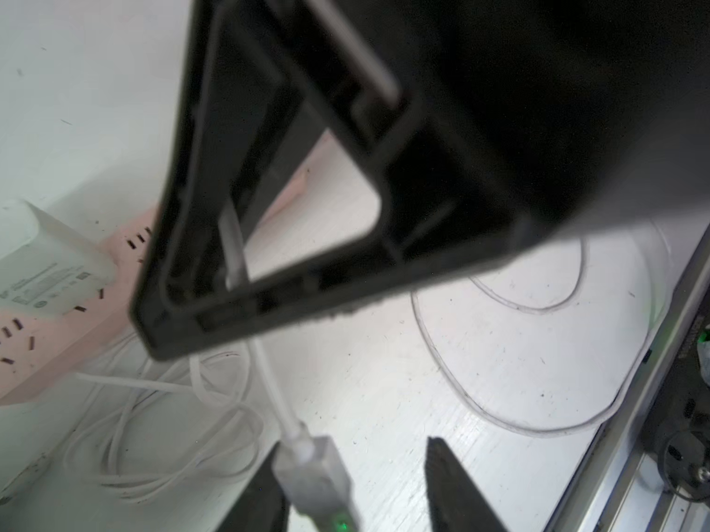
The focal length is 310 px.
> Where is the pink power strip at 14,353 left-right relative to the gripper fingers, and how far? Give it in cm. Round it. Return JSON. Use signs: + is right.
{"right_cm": -20}
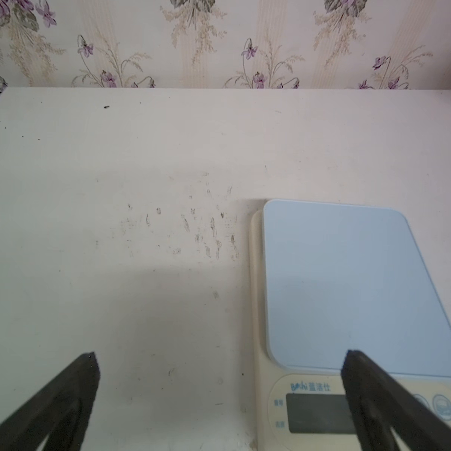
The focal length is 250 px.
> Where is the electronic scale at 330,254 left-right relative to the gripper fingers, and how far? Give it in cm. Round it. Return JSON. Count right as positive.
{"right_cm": 8}
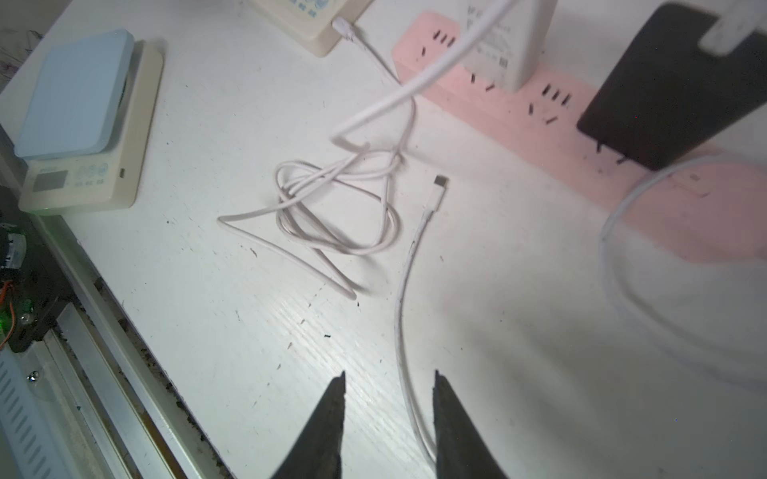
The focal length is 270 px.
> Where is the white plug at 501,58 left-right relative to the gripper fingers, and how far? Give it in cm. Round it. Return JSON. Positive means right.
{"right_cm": 6}
